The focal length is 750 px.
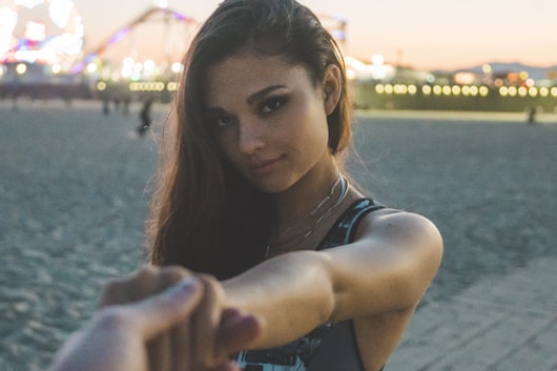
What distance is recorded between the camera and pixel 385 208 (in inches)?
60.1

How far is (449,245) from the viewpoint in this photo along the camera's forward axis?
31.7ft

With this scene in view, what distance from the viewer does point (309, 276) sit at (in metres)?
1.07

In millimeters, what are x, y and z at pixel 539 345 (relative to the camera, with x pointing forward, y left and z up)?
(5445, -1861, -1141)

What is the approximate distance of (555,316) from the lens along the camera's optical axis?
246 inches

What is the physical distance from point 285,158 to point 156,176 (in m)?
0.87

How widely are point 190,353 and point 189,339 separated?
0.01 meters

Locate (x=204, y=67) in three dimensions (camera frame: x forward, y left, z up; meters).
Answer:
(1.52, 0.15, 0.24)

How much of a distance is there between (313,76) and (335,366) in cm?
59

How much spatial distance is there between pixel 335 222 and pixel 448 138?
30.4 m

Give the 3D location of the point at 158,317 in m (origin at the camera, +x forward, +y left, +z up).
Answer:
(0.70, 0.11, -0.12)

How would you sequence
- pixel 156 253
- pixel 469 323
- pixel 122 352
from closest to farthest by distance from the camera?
pixel 122 352, pixel 156 253, pixel 469 323

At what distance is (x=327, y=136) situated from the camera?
5.29 feet

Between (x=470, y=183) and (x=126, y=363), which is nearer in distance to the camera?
(x=126, y=363)

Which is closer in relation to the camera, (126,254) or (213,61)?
(213,61)

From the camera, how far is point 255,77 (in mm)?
1463

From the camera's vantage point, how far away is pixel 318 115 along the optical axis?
5.13 ft

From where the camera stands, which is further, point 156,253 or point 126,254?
point 126,254

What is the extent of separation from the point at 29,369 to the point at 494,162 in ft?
58.6

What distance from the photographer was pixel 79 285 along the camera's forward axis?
7376mm

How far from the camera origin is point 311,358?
1440 millimetres

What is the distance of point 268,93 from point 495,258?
796 centimetres

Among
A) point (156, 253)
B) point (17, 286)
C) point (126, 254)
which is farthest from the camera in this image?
point (126, 254)
